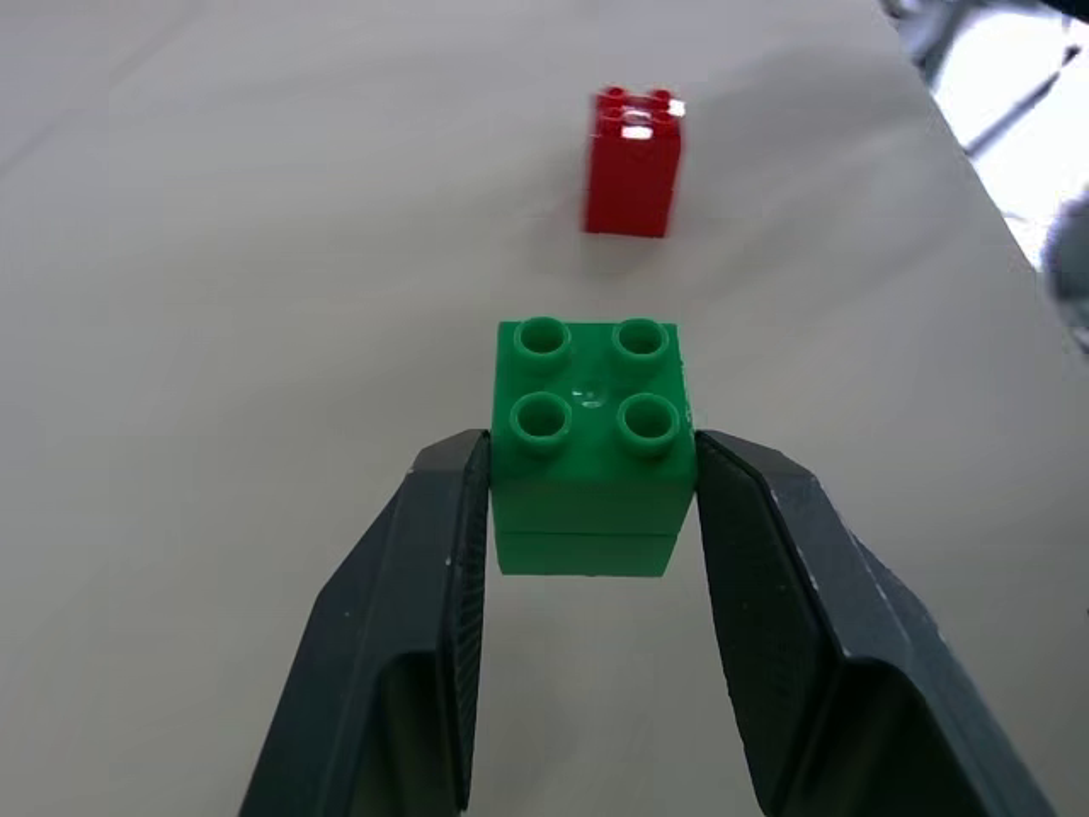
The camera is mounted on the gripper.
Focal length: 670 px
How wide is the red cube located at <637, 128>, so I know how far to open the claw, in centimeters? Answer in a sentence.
Edge to edge, the red cube located at <637, 128> spans 2.9 centimeters.

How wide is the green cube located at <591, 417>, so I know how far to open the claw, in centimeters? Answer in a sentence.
Edge to edge, the green cube located at <591, 417> spans 2.9 centimeters.

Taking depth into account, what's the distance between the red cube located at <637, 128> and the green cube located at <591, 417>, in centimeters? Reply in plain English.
Straight-line distance, the red cube located at <637, 128> to the green cube located at <591, 417>: 15.0 centimeters.

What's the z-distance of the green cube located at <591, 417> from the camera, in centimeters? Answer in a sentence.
In camera coordinates, the green cube located at <591, 417> has a depth of 9.9 centimeters.

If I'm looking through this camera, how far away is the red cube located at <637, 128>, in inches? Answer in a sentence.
In camera coordinates, the red cube located at <637, 128> has a depth of 8.5 inches.

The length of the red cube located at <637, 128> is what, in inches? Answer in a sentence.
Measured end to end, the red cube located at <637, 128> is approximately 1.8 inches.

